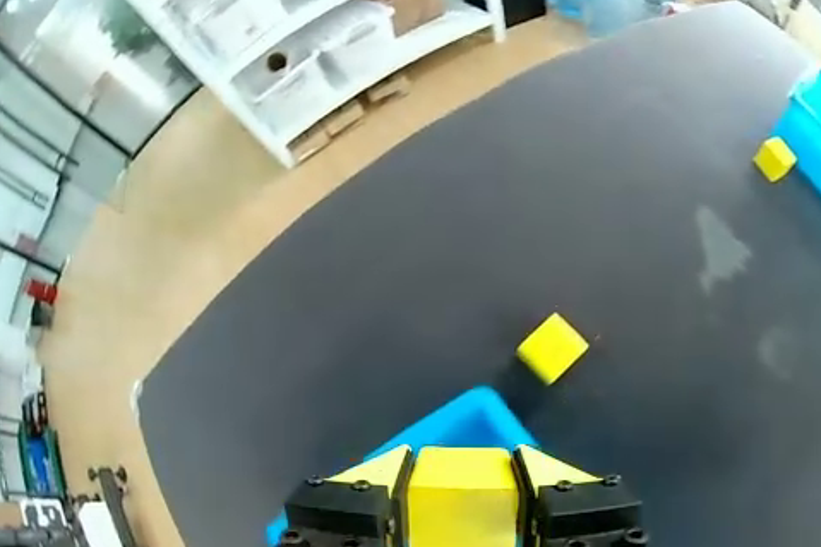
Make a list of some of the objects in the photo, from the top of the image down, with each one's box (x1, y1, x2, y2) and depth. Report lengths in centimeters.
- white storage bin: [252, 53, 334, 134], 104.5 cm
- cardboard box: [365, 74, 411, 105], 125.4 cm
- cardboard box: [322, 99, 365, 137], 126.4 cm
- cardboard box: [290, 123, 331, 163], 126.0 cm

